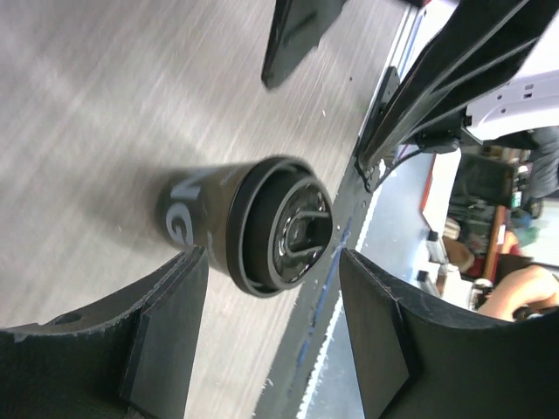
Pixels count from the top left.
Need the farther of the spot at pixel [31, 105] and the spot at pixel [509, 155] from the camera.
The spot at pixel [509, 155]
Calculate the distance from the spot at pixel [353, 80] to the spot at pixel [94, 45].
35.1 centimetres
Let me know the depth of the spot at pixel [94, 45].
20.4 centimetres
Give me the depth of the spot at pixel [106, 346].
6.1 centimetres
